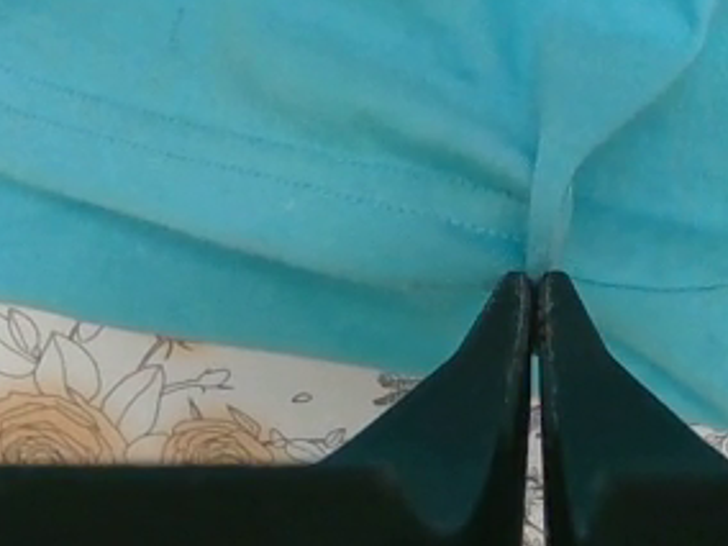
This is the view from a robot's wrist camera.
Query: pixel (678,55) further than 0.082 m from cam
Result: Yes.
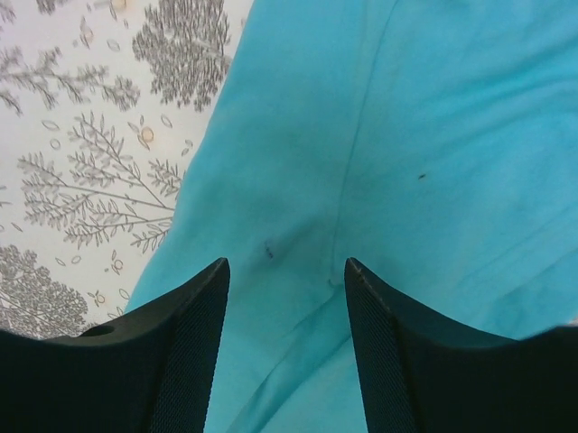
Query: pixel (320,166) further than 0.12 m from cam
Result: Yes.
